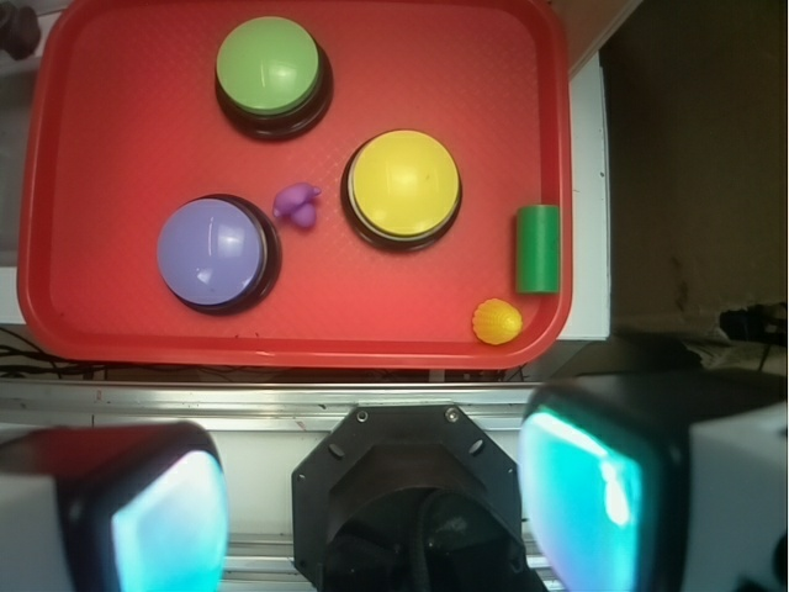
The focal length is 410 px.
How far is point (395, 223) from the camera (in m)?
0.268
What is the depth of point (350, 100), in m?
0.304
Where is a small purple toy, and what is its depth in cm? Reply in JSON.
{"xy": [298, 205], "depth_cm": 27.2}
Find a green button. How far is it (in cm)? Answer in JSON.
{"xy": [270, 67], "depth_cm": 26.9}
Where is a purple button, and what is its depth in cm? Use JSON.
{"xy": [217, 254], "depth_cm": 26.5}
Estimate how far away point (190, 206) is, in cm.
26.9
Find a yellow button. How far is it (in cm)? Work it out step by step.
Location: (401, 185)
Endpoints: (349, 184), (459, 184)
Size in the image = 459 - 349 = 110 px
True size ≈ 7.3 cm
Depth = focal length * true size / size in the image = 410 * 7.3 / 110 = 27.2 cm
